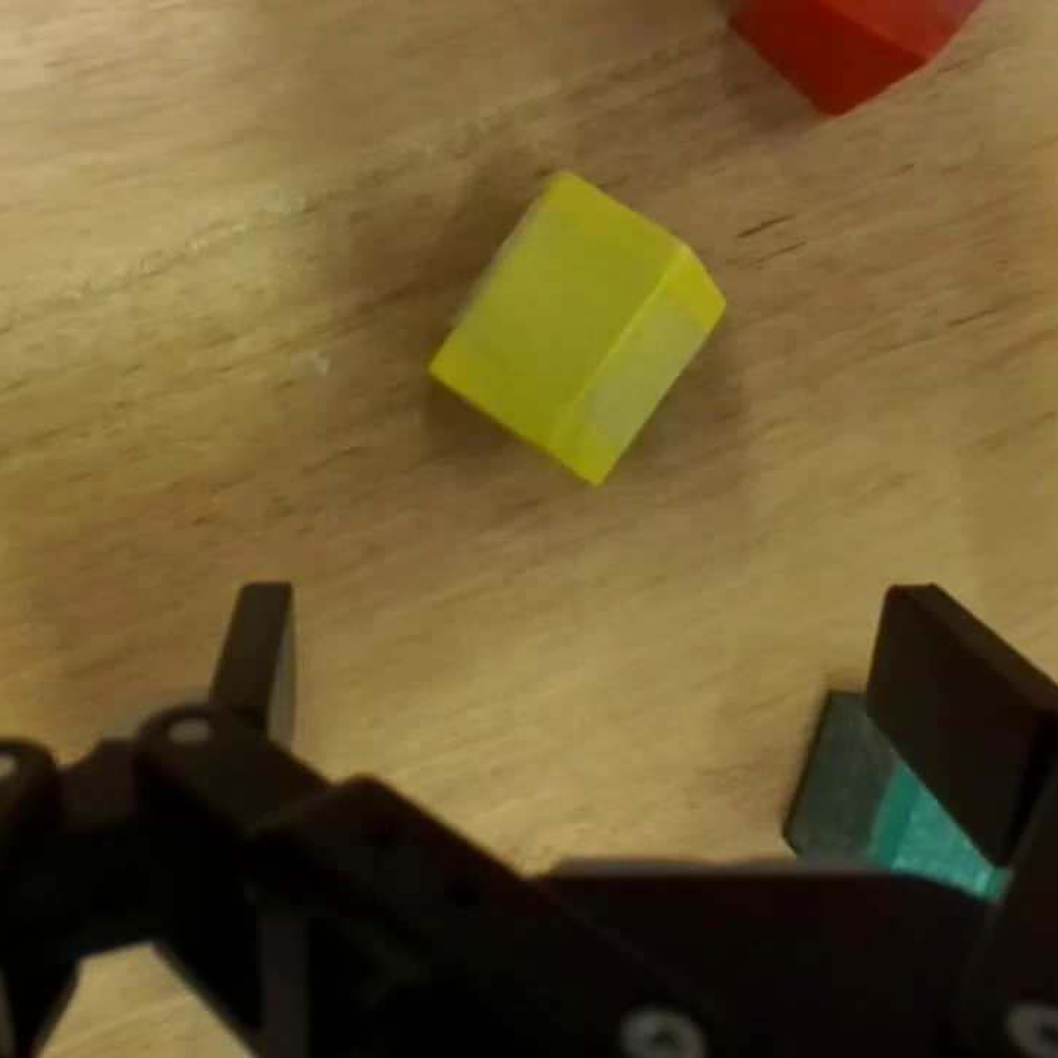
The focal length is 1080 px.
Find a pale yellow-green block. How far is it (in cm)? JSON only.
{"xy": [595, 303], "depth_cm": 16.7}
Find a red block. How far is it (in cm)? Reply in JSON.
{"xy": [844, 46], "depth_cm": 18.2}
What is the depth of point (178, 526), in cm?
21.1
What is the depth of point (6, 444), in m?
0.200
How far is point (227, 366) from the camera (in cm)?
20.4
